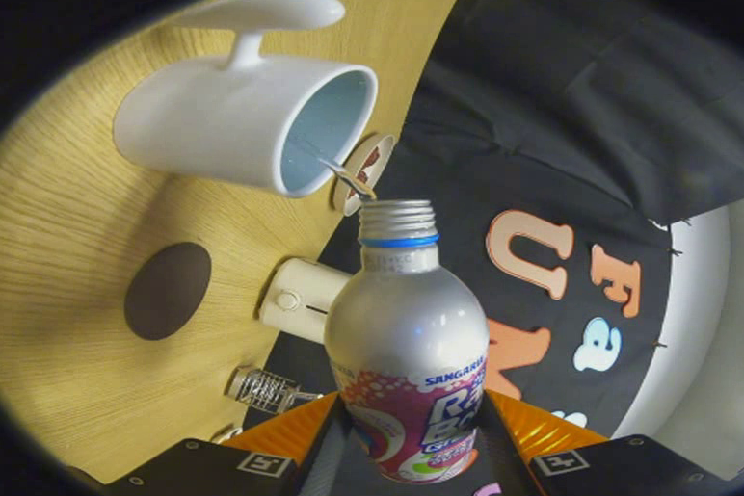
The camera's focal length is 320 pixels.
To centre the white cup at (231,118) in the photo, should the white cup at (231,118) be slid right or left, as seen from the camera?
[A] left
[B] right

B

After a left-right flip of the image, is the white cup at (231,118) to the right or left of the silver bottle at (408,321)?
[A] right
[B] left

A

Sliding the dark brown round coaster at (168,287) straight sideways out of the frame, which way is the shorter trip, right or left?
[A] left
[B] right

A

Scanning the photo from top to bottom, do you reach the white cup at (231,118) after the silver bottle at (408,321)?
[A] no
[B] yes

A

